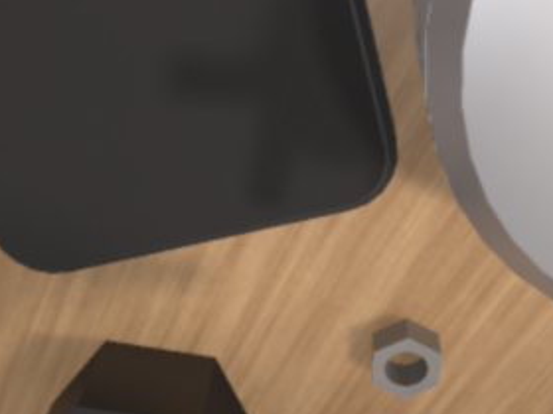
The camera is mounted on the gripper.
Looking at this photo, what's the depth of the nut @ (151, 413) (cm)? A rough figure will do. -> 15 cm
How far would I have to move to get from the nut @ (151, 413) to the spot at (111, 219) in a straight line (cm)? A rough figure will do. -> 4 cm
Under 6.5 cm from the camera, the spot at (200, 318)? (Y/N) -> N
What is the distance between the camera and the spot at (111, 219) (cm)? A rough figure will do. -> 14 cm
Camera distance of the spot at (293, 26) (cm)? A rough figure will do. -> 12 cm
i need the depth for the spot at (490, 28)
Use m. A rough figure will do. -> 0.09 m
